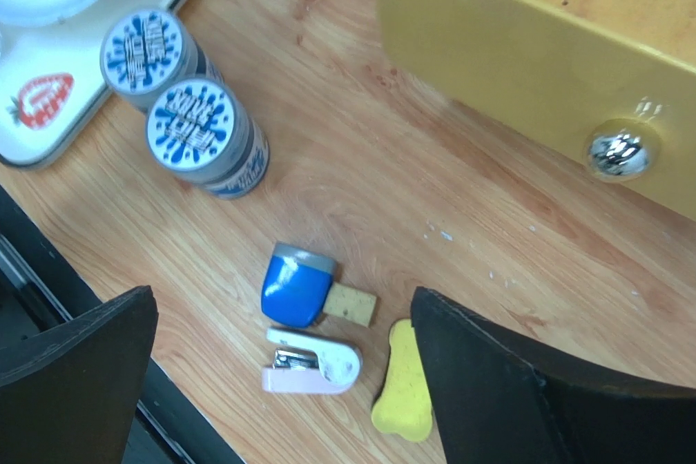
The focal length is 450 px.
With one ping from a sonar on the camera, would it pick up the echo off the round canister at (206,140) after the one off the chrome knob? yes
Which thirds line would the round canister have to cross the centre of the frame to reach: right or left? right
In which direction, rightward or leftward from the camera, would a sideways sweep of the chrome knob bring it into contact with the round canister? leftward
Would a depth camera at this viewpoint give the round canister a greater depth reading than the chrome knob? yes
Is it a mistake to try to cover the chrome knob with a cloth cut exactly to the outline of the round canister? no
